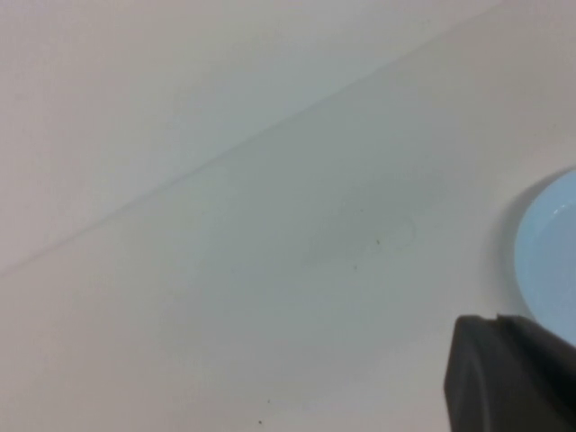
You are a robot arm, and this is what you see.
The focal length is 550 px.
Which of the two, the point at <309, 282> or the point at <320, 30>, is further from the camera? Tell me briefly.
Probably the point at <320, 30>.
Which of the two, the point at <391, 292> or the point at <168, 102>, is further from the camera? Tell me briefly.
Probably the point at <168, 102>.
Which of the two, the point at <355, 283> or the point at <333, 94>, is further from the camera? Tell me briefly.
Probably the point at <333, 94>.
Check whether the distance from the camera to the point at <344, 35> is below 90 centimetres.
Yes
